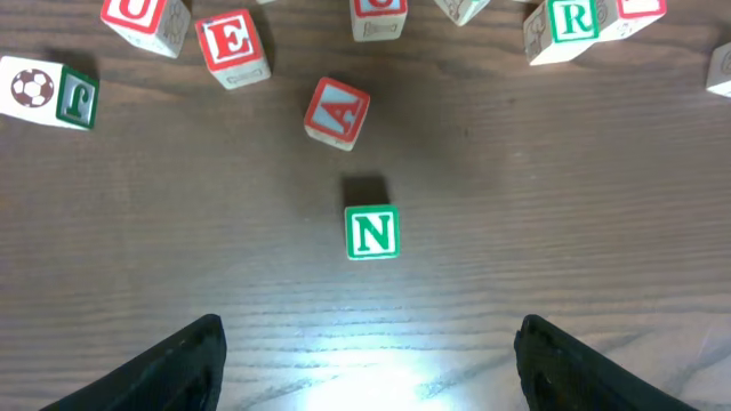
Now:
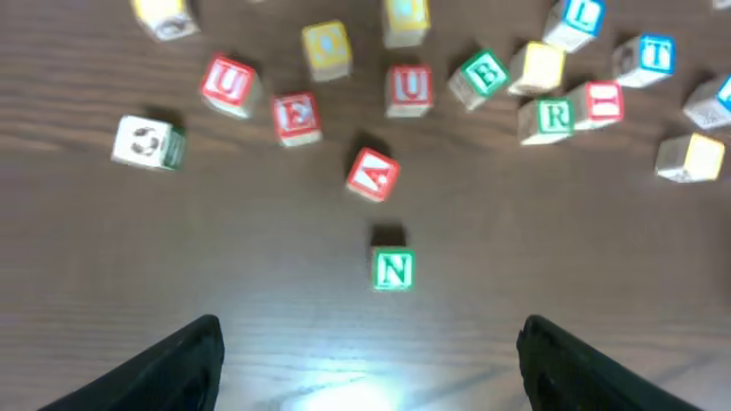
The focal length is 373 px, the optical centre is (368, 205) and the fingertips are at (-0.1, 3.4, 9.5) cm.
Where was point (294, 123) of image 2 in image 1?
[228, 51]
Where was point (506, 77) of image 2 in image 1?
out of view
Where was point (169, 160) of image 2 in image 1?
[75, 115]
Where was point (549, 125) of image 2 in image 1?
[567, 30]
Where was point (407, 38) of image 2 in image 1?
out of view
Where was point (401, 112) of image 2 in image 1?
[371, 33]
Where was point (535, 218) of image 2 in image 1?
[553, 159]
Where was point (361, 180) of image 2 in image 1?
[321, 121]
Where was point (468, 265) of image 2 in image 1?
[471, 222]
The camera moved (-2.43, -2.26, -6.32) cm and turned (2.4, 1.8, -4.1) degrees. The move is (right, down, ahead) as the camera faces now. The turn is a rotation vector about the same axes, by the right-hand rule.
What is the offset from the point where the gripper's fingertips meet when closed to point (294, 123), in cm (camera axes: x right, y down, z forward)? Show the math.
Match in image 1: (228, 51)
Lens distortion: small
Corrected for the turn = (228, 51) rotated by (-2.4, -1.8, 4.1) degrees = (228, 57)
Disparity in x = 228 − 294 = -66 px
Pixels from centre = 228 − 368 = -140 px
Depth = (focal length × move right − pixels from centre × move ahead) / disparity = (373 × (-2.43) − (-140) × (-6.32)) / (-66) = (-906.39 − 884.8) / (-66) = -1791.19 / (-66) = 27.1 cm
Right of the camera = (x − centre x) × depth / focal length = (294 − 368) × 27.1 / 373 = -5.4 cm
Down from the camera = (y − centre y) × depth / focal length = (123 − 205) × 27.1 / 373 = -6.0 cm
From the fingertips = (right, down, depth) − fingertips = (-5.4, -6.0, 27.1) − (-0.1, 3.4, 9.5) = (-5.3, -9.4, 17.6) cm
Is that point where the fingertips would close? no
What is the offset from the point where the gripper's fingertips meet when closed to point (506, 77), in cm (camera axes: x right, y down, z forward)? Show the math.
Match in image 1: out of view, so can't triangulate
Depth ≈ 28.3 cm
Right of the camera ≈ 10.6 cm
Down from the camera ≈ -9.9 cm
From the fingertips = (right, down, depth) − fingertips = (10.6, -9.9, 28.3) − (-0.1, 3.4, 9.5) = (10.7, -13.3, 18.8) cm
Is that point where the fingertips would close? no
